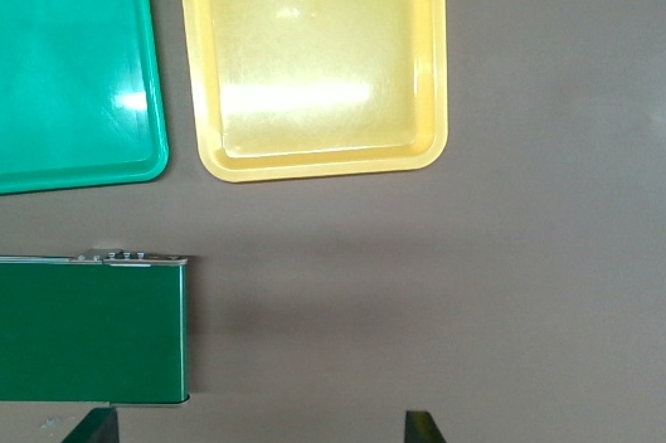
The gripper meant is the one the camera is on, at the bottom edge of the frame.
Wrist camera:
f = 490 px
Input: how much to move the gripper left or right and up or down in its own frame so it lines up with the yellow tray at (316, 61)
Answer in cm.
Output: 3.3cm to the right, 21.4cm up.
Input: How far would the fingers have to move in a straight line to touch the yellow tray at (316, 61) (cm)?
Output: 44.1cm.
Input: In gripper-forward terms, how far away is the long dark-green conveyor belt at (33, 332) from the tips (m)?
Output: 0.328m.
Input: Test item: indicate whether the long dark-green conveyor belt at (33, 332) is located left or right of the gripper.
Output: Left.
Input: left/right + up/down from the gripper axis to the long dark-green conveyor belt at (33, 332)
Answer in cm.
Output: 25.8cm to the left, 6.9cm down.
